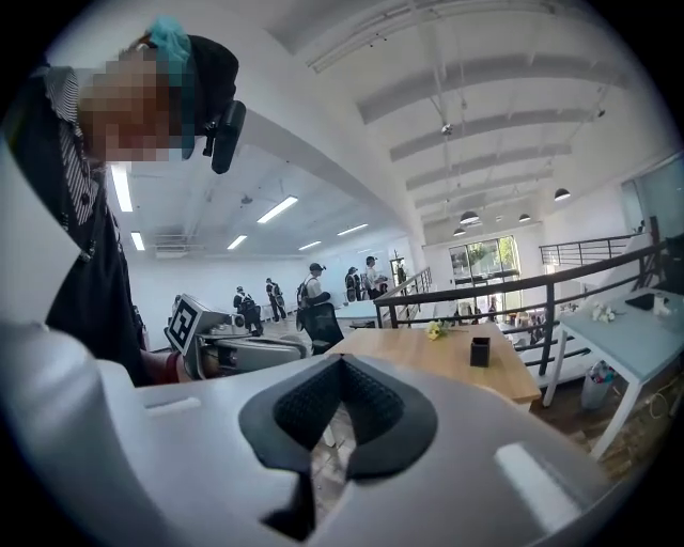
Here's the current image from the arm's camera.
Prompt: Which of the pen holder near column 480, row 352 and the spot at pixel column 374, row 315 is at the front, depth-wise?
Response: The pen holder near column 480, row 352.

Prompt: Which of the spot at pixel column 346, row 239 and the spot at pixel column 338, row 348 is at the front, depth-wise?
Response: The spot at pixel column 338, row 348.

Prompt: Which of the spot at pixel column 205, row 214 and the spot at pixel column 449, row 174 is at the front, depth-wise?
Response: The spot at pixel column 205, row 214.

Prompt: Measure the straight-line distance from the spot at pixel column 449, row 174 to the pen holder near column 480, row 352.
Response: About 16.7ft.

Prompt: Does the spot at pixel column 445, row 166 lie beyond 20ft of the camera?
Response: No.

